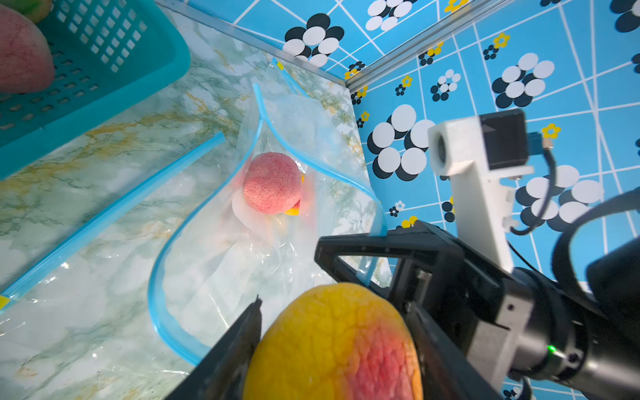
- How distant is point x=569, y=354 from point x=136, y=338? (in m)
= 0.366
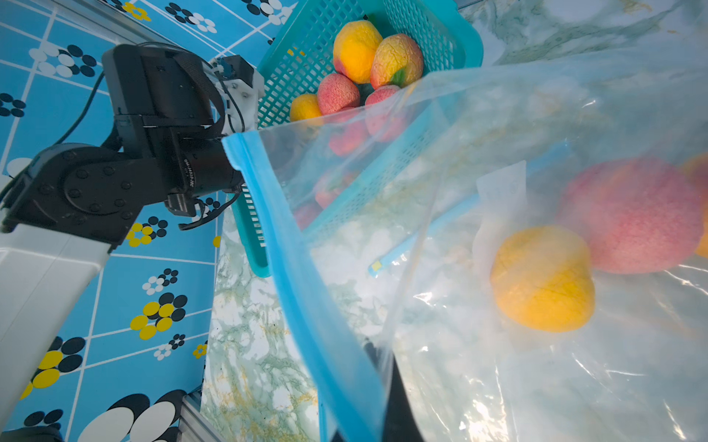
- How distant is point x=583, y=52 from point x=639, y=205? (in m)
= 0.163
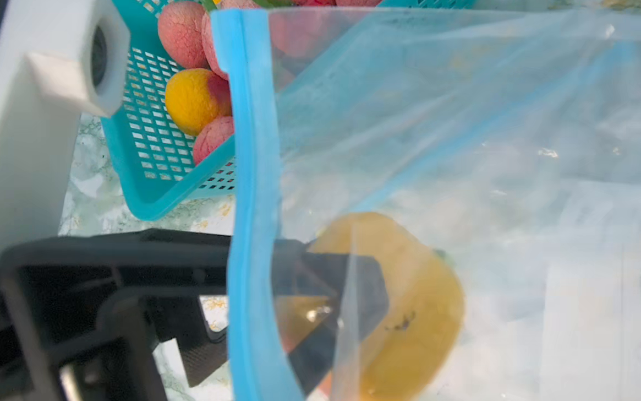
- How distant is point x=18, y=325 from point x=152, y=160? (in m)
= 0.305
